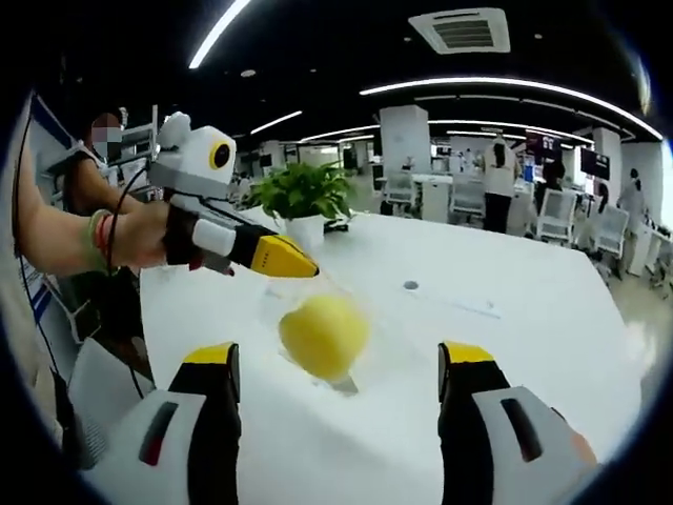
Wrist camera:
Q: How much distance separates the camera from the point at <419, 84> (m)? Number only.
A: 3.101
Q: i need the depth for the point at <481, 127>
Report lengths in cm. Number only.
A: 445.7
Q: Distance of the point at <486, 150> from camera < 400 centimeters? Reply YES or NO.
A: YES
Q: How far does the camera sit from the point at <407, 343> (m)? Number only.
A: 0.368
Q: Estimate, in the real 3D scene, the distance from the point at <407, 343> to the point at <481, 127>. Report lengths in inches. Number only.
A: 258.0
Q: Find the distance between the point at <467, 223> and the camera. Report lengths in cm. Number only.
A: 267.9
